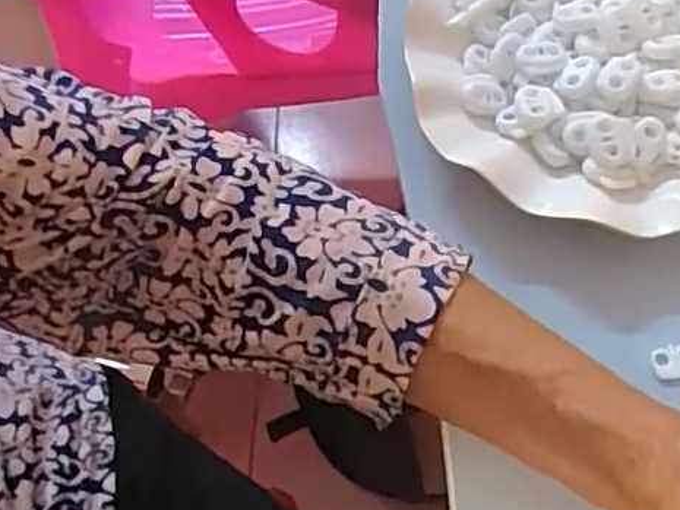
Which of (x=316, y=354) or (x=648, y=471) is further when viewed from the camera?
(x=316, y=354)

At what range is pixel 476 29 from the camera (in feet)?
1.205

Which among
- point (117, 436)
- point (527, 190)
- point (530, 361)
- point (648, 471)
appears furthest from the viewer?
point (117, 436)

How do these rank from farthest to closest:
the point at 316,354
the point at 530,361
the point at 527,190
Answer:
the point at 527,190 → the point at 316,354 → the point at 530,361

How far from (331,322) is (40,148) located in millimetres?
111

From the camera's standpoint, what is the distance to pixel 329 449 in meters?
1.056

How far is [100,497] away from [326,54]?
45.6 centimetres

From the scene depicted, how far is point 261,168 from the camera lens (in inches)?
12.06

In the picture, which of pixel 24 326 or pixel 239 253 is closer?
pixel 239 253

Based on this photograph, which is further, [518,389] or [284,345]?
[284,345]

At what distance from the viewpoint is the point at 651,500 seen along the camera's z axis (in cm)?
23.3

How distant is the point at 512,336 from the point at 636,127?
11.8cm

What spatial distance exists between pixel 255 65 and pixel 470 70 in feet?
1.441

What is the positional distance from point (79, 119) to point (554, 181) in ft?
0.603

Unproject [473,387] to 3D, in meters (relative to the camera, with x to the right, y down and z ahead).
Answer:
(0.044, 0.043, 0.271)

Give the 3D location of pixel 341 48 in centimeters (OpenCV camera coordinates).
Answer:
(0.2, -18.8, 74.0)

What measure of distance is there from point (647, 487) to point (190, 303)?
0.175 metres

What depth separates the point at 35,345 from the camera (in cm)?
44.9

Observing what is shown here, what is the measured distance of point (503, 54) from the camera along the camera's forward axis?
0.357 m

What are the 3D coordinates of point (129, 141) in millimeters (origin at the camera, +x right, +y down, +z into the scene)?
(-74, -41, 299)

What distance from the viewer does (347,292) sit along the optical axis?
0.284m

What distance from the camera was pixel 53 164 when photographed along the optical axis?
0.910 feet

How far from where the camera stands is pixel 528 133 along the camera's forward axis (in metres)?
0.341
